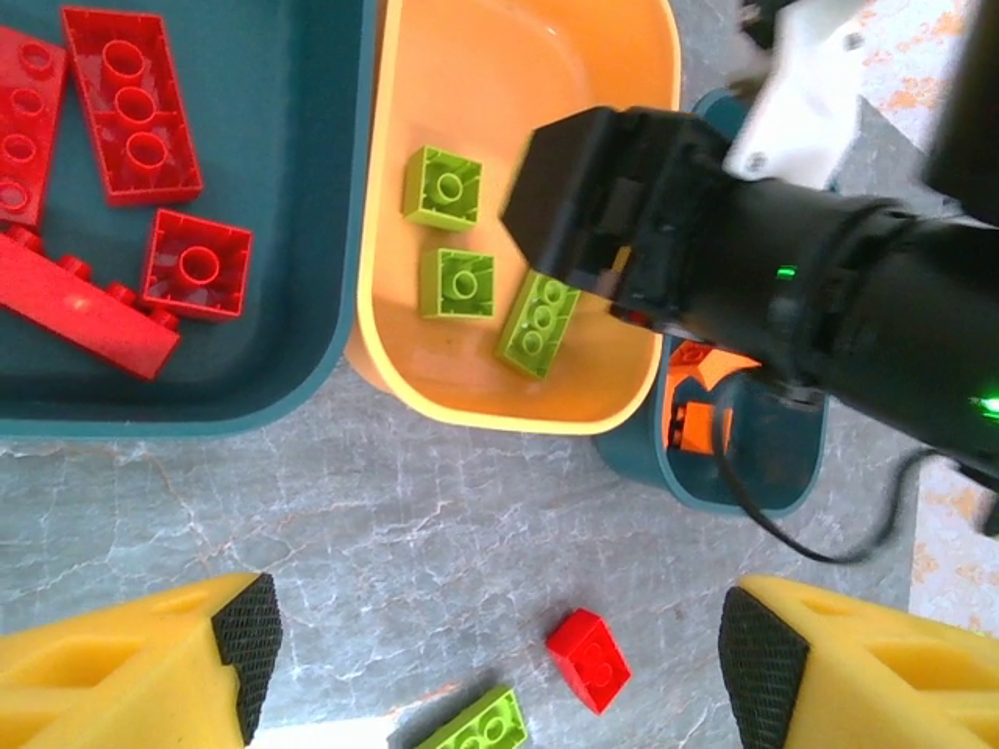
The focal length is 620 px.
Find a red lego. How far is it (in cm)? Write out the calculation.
Position in the image: (119, 50)
Endpoints: (84, 114), (178, 91)
Apparent span = sqrt((178 - 84)^2 + (114 - 91)^2) = 97 px
Physical span ≈ 3.3 cm
Depth = focal length * physical span / apparent span = 620 * 3.3 / 97 = 21.1 cm
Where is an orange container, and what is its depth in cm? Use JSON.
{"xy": [476, 70], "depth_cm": 32.5}
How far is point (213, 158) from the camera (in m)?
0.254
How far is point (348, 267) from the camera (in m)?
0.222
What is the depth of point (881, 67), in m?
0.532
